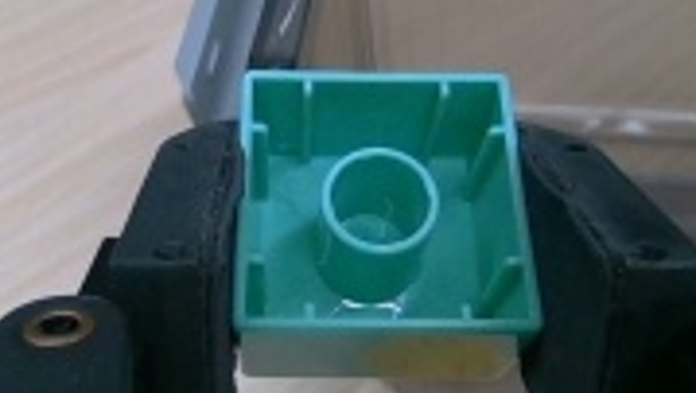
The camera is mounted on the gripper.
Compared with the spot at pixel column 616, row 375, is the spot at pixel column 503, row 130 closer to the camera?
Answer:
Nope.
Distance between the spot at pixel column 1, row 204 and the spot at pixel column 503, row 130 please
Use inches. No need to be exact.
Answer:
10in.
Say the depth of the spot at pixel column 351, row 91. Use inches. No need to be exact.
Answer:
4in.
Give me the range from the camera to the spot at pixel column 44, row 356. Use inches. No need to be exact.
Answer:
3in.
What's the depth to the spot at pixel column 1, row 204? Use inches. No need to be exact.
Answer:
13in.
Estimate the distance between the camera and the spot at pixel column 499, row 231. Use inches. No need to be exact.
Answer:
4in.
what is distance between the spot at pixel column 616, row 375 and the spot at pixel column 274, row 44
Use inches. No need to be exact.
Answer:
5in.
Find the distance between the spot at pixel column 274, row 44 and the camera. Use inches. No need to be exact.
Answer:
7in.
